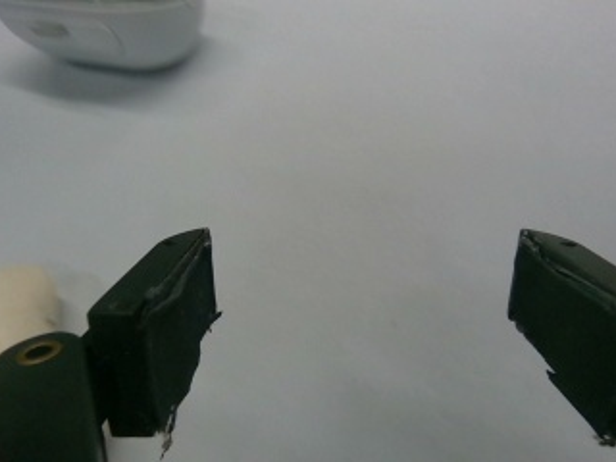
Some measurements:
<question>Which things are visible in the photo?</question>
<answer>Dark gripper fingers, a partly visible white object, and a partly visible cream object.</answer>
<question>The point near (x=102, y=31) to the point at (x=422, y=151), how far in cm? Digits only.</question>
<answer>20.2</answer>
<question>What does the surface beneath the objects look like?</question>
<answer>The surface is plain, smooth-looking and pale grey or white.</answer>
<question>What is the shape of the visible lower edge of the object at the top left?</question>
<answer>Its visible lower edge is rounded and curved.</answer>
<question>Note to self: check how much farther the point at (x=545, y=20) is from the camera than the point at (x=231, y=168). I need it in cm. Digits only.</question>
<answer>7.8</answer>
